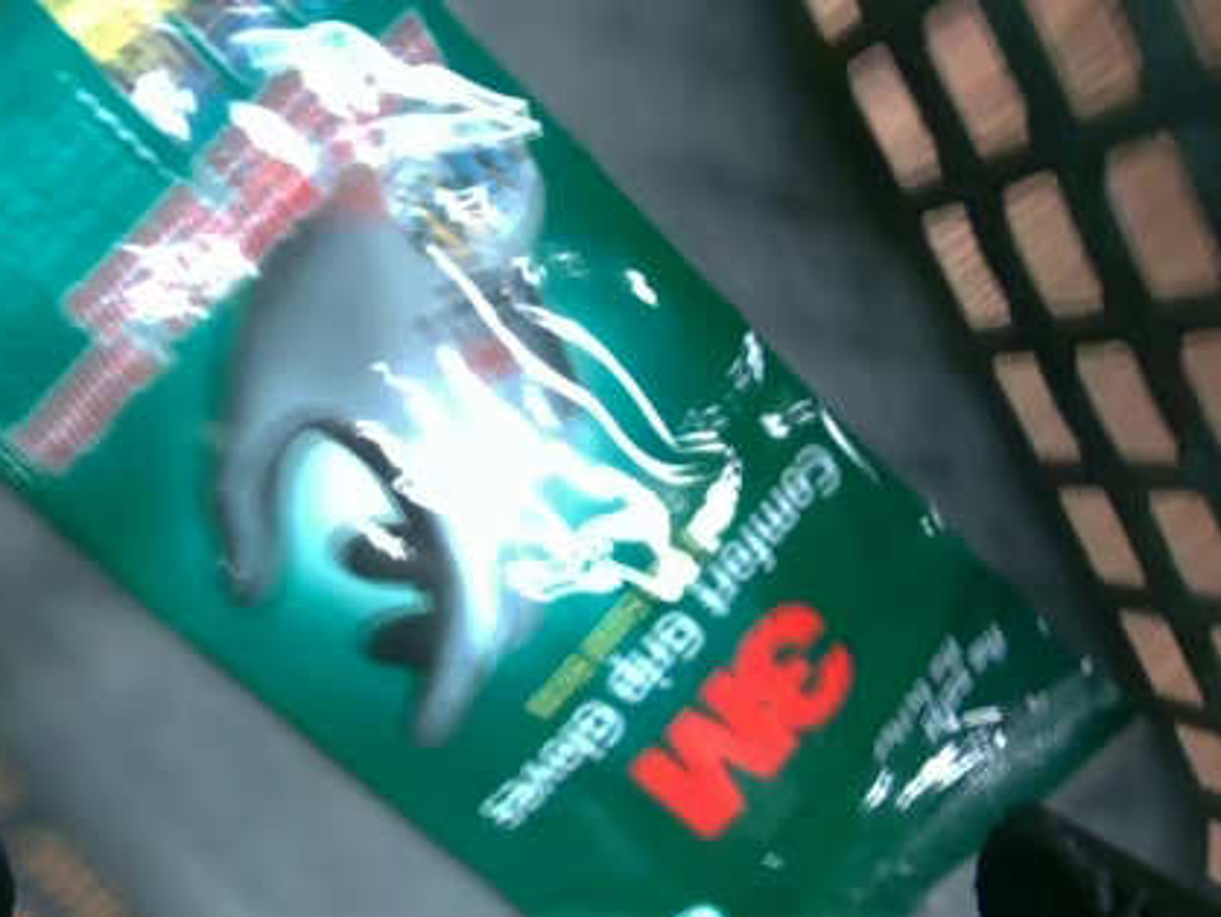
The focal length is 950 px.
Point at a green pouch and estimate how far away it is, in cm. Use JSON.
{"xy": [235, 264], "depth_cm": 21.4}
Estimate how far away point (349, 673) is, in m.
0.227
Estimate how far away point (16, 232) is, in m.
0.208
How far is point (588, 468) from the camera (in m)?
0.229
